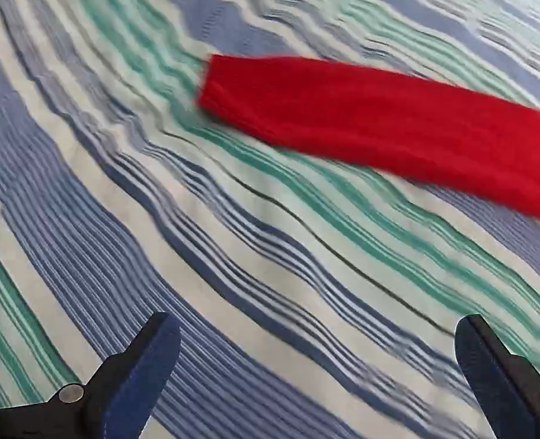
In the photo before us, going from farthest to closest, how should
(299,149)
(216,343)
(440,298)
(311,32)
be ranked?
(311,32) > (299,149) > (440,298) > (216,343)

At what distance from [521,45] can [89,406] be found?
51.7cm

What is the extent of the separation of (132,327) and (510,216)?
24.5cm

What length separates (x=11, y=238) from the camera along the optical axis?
0.161 meters

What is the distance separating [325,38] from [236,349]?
26.0 cm

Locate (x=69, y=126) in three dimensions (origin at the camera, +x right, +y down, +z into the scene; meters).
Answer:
(-0.133, -0.059, 0.207)

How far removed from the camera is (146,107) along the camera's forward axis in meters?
0.229

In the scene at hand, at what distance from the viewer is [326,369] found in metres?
0.158

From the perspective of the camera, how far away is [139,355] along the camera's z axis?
3.40 inches

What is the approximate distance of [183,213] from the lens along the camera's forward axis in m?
0.192

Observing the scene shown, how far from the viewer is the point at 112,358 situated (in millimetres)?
85

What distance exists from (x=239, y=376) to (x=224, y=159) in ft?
0.408

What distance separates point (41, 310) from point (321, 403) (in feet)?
0.452

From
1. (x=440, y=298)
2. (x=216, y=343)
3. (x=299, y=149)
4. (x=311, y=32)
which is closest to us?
(x=216, y=343)

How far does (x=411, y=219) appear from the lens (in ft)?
0.681

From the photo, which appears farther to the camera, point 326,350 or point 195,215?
point 195,215

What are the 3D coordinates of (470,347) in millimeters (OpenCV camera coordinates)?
(57, 38, 90)

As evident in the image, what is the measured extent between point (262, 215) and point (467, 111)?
187 millimetres

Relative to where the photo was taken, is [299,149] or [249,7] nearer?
[299,149]

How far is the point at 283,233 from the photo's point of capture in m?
0.193

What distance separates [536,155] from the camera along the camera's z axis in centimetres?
23.9

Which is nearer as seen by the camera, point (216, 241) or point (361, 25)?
point (216, 241)

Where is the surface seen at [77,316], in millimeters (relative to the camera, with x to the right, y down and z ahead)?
(-91, 45, 150)
